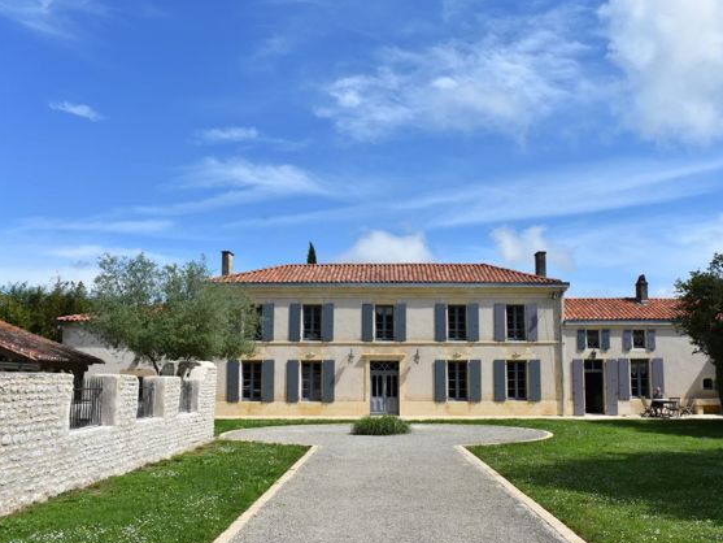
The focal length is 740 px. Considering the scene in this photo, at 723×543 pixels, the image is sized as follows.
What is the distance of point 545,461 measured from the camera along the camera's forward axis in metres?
12.2

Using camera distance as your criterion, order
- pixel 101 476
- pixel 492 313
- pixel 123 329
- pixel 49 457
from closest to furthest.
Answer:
pixel 49 457 → pixel 101 476 → pixel 123 329 → pixel 492 313

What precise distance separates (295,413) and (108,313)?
345 inches

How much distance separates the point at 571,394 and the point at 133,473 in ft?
63.5

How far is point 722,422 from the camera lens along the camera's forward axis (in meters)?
22.7

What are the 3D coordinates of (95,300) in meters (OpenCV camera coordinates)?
(-7.32, 0.81, 20.63)

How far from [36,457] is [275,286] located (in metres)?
18.7

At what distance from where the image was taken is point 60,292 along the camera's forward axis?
35.4 meters

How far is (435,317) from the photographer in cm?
2708

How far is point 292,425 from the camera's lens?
21.7m

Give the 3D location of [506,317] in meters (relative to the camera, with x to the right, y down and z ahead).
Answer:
(5.39, 1.71, 27.15)

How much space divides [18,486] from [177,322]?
39.4 ft

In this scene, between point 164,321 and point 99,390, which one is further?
point 164,321

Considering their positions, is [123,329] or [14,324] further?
[14,324]

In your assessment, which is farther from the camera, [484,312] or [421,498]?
[484,312]

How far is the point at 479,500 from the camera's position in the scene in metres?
8.48

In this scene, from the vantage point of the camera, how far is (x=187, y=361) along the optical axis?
55.7 ft

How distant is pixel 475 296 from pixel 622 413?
23.5 feet

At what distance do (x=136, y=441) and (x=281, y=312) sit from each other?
15.4 meters

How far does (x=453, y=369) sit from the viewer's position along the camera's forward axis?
26955 mm

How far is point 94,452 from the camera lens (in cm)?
1005

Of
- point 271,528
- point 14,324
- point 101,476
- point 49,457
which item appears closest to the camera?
point 271,528

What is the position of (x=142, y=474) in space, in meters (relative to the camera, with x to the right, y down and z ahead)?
(-3.22, 2.99, 10.95)
